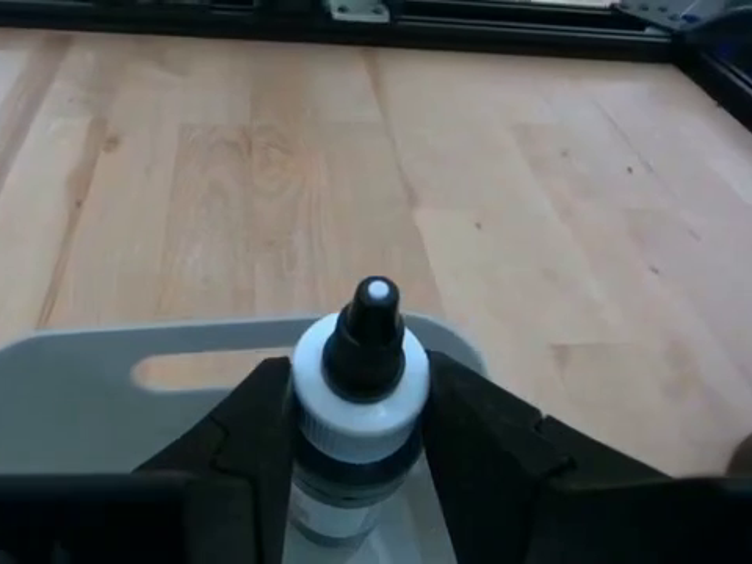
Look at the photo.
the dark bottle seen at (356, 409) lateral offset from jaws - Left: 0.2cm
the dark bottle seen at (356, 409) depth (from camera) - 8.9cm
